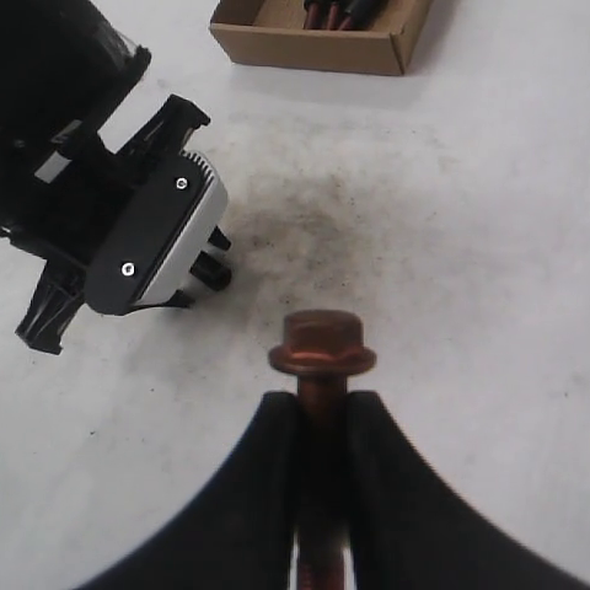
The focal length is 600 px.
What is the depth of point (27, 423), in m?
0.413
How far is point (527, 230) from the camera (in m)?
0.361
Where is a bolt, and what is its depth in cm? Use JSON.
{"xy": [322, 350], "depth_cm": 10.5}
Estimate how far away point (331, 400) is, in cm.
10.7
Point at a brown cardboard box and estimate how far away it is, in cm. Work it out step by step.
Location: (259, 31)
Edge pixels: (215, 37), (418, 37)
Size in pixels = 418 - 215 = 203 px
Real size ~ 15.6 cm
Distance from the camera = focal length * real size / size in pixels = 600 * 15.6 / 203 = 46.1 cm
